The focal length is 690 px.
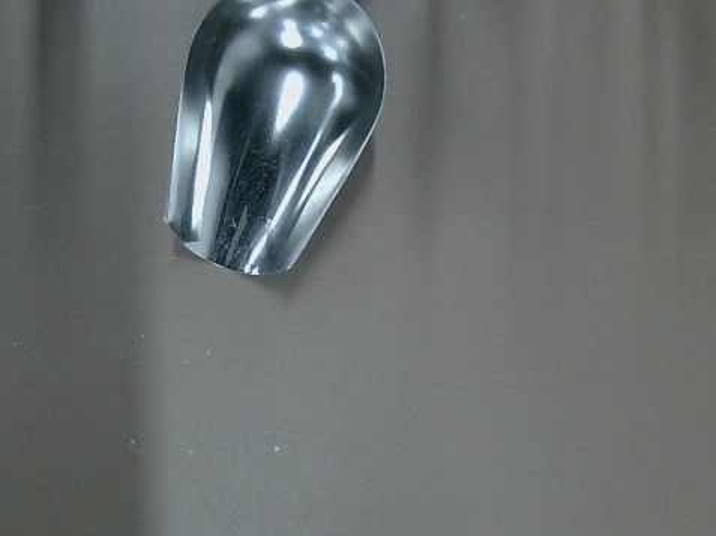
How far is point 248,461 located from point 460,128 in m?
0.213

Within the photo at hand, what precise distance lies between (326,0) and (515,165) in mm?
134

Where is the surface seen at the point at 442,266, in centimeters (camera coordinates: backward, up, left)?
(-38.0, 0.1, -4.5)

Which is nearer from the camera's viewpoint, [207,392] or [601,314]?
[207,392]

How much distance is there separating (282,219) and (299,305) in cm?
4.9

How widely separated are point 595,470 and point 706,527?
2.92 inches

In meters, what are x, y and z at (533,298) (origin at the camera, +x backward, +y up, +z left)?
(-0.387, -0.017, -0.096)

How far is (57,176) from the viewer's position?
353mm

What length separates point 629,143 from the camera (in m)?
0.393

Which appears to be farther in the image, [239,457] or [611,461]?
[611,461]

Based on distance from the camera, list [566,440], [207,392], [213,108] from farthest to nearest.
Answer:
[566,440], [207,392], [213,108]

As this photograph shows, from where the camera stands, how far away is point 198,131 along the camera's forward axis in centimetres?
33.8

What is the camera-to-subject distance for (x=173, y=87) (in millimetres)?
361

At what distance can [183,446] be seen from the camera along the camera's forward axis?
0.363 meters

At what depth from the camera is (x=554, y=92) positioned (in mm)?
387

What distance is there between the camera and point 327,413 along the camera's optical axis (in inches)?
14.69

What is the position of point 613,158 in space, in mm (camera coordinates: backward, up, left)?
(-392, 60, -140)

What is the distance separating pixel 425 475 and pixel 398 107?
7.88 inches

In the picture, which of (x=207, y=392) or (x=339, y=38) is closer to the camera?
(x=339, y=38)

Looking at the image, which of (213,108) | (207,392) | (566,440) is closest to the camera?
(213,108)

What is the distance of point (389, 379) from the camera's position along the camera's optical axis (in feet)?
1.237

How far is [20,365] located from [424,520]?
0.232 m

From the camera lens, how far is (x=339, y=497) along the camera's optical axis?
1.228 ft
